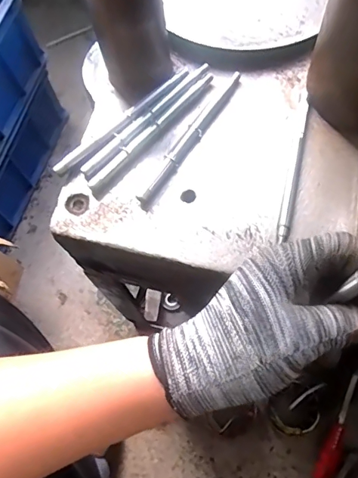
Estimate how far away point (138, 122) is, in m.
0.421
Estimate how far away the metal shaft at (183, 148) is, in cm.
41.5
